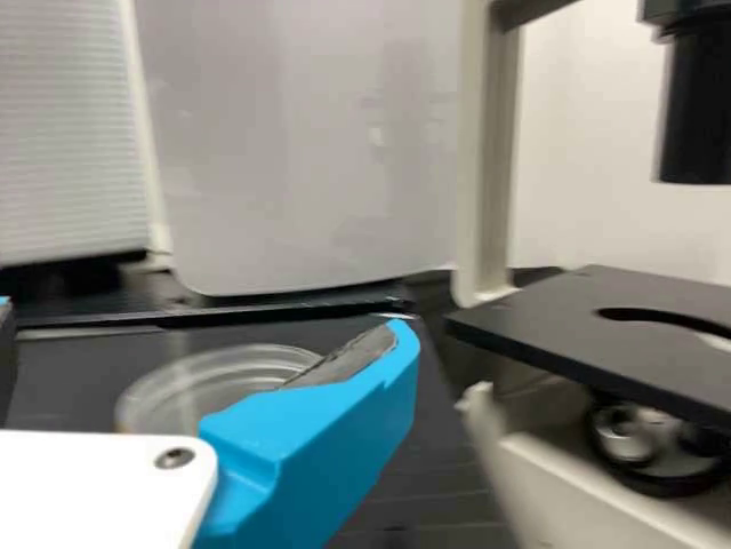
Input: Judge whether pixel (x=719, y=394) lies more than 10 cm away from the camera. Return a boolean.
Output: True
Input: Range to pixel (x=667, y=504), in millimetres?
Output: 271 mm
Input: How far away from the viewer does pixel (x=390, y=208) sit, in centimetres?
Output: 48.5 cm
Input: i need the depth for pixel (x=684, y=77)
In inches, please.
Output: 10.1 in
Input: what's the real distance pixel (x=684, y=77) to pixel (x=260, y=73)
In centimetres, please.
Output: 29.4 cm
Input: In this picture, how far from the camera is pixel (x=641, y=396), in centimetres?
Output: 22.6 cm
